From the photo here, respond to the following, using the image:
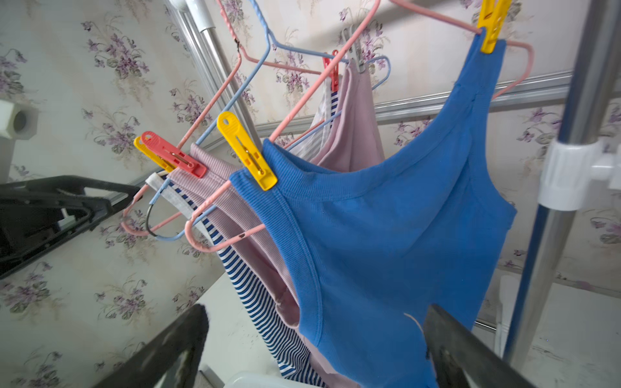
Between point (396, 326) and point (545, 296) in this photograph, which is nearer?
point (545, 296)

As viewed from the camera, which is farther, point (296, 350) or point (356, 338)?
point (296, 350)

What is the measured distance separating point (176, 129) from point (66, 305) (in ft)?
1.695

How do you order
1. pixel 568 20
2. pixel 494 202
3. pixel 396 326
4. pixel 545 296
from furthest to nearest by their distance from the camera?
pixel 568 20 > pixel 396 326 > pixel 494 202 > pixel 545 296

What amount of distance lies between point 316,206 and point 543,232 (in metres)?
0.203

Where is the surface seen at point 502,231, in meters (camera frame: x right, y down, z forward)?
(0.243, 0.046, 0.278)

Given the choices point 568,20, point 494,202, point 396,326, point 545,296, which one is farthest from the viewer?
point 568,20

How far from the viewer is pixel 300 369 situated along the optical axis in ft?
1.234

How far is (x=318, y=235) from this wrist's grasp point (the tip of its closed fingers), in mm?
112

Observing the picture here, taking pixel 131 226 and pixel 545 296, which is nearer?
pixel 545 296

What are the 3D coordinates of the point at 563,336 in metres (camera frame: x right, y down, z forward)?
(0.450, 0.241, 0.388)

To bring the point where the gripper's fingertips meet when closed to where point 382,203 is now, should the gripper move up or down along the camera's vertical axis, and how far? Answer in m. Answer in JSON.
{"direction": "up", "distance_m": 0.041}

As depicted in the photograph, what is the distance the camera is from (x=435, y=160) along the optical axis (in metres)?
0.231

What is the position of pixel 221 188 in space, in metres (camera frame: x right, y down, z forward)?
(-0.072, -0.003, 0.170)

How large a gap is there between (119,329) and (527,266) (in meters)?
0.936

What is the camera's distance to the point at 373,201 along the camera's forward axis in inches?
8.61

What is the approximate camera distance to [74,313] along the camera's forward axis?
1.838ft

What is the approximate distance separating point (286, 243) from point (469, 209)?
24.1 cm

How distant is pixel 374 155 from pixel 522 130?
305 millimetres

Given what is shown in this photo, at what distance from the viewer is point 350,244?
0.235 metres

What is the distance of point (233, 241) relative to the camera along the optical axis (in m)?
0.176

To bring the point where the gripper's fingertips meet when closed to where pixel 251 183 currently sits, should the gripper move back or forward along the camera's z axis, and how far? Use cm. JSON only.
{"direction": "forward", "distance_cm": 6.4}

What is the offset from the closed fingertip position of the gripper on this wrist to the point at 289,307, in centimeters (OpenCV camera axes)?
(-2.9, 8.4, 17.7)

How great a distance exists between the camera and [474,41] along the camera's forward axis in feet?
0.718

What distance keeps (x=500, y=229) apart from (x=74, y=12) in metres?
0.949

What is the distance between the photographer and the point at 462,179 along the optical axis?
0.859 ft

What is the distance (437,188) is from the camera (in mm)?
237
